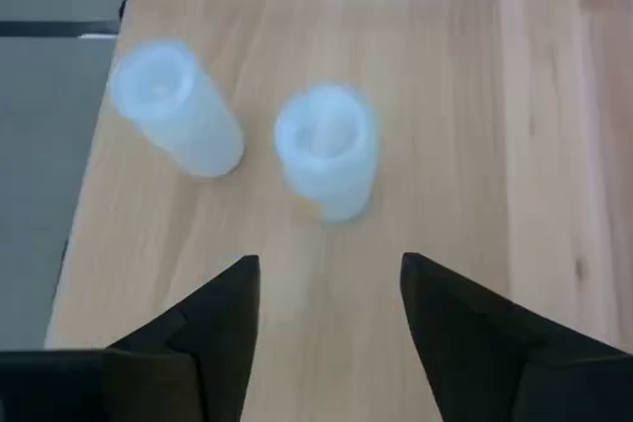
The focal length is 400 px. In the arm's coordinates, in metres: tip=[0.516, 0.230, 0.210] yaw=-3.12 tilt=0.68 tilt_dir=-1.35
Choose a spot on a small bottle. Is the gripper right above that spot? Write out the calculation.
Small bottle: at (163, 93)
Spot straight below the gripper: (341, 294)
Error right in the picture ≈ -0.054 m
Error up in the picture ≈ 0.061 m
Picture right, in the arm's axes = (cos(yaw), sin(yaw)) = (cos(-3.12), sin(-3.12)) = (-1.000, -0.022)
Picture up, in the arm's axes = (-sin(yaw), cos(yaw)) = (0.022, -1.000)
Move = error right × picture right + error up × picture up = -0.054 × (-1.000, -0.022) + 0.061 × (0.022, -1.000) = (0.055, -0.060) m
Goal = tip + move = (0.516, 0.230) + (0.055, -0.060) = (0.571, 0.170) m
Distance to move = √(0.055² + (-0.060)²) = 0.081 m
Lined up (within 0.02 m)? 0.081 ≥ 0.02, so no
